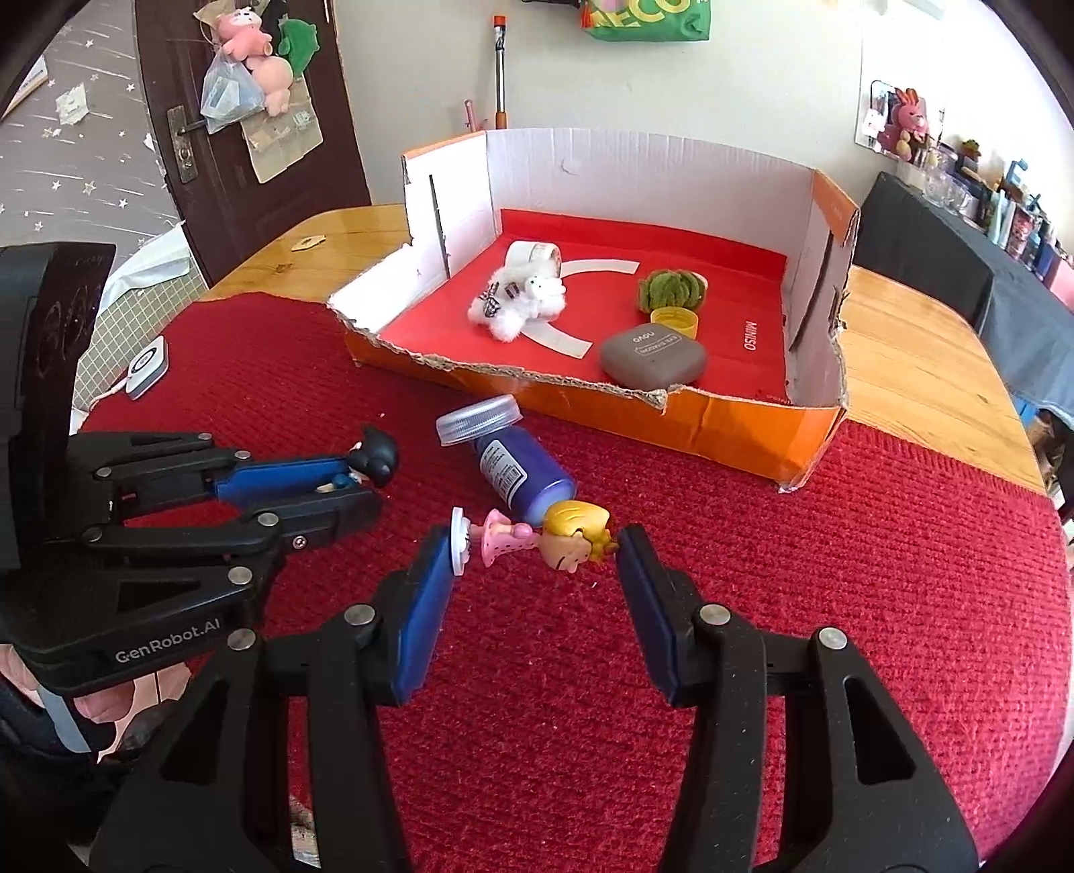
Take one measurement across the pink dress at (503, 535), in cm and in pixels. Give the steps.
True size: about 1.4 cm
Endpoints: (493, 509), (510, 552)
Size in the image = sqrt((510 - 493)^2 + (552 - 509)^2) = 46 px
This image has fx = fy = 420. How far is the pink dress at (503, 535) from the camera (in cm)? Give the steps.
Depth = focal length * true size / size in the image = 420 * 1.4 / 46 = 12.8 cm
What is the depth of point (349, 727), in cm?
4.8
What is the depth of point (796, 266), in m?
0.26
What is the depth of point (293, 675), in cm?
6.1
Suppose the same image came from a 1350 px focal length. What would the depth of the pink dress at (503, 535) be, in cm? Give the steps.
Depth = focal length * true size / size in the image = 1350 * 1.4 / 46 = 41.1 cm
